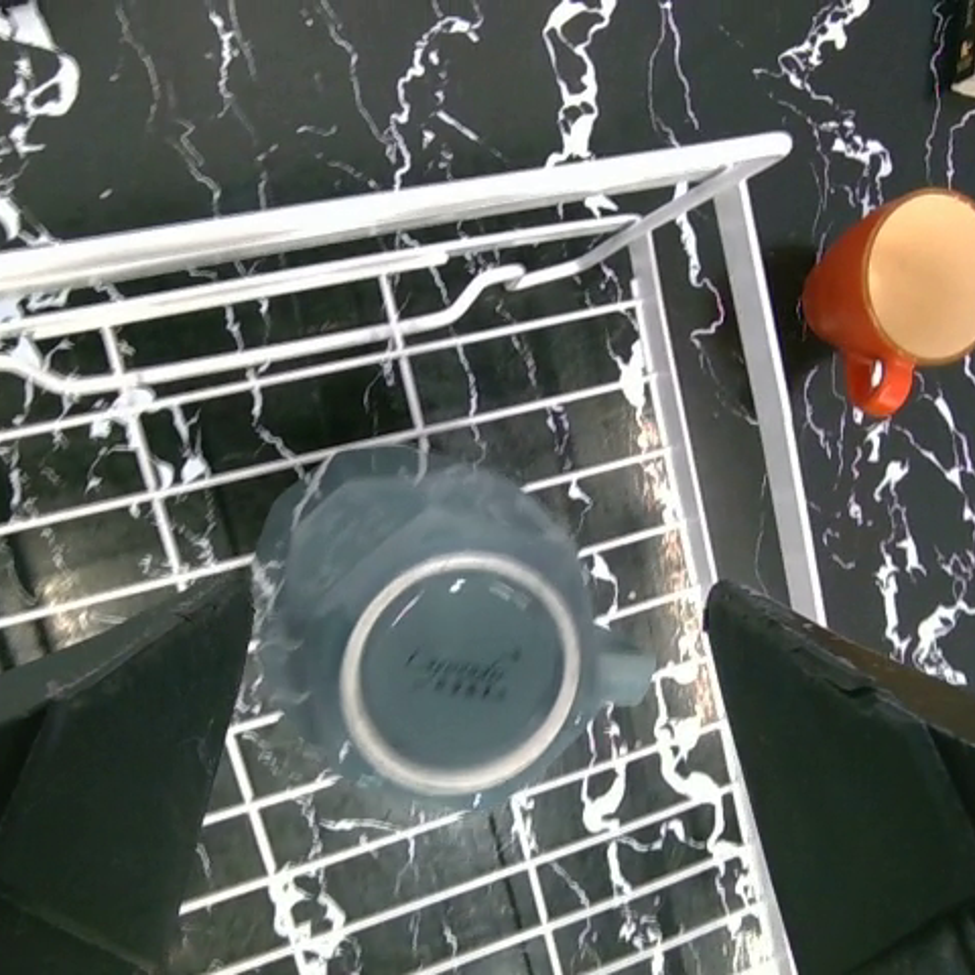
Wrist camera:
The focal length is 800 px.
Should a person facing the camera turn right to look at the handle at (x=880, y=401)?
A) no B) yes
Answer:
A
The arm must reach the orange cup, starting from the dark grey mug; which direction across the image is that, right or left?
A) left B) right
Answer:
B
If one sentence says the orange cup is not left of centre and another says the orange cup is not right of centre, which sentence is correct, the second or the first?
A) the second B) the first
Answer:
B
To slide the handle toward the centre of the photo, which side of it should I push, right or left?
A) right B) left
Answer:
A
